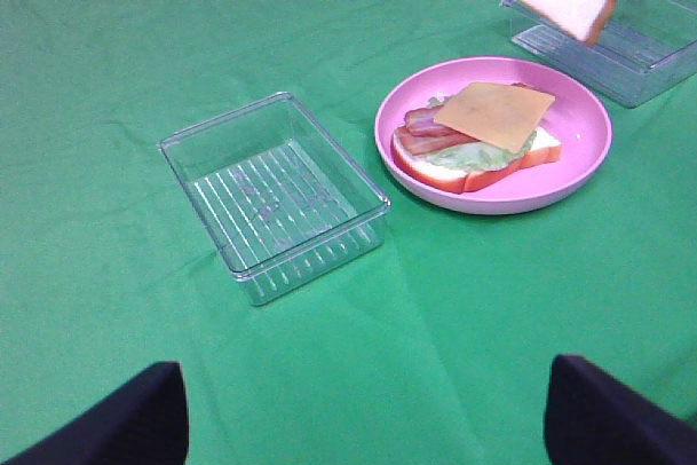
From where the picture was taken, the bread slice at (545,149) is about 50 cm away.
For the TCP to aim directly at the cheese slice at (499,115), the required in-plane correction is 13 cm to the right and 0 cm up.
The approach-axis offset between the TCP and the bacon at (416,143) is 40 cm.
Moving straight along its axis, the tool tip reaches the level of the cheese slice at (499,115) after 42 cm.
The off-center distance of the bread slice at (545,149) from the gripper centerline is 17 cm to the right.
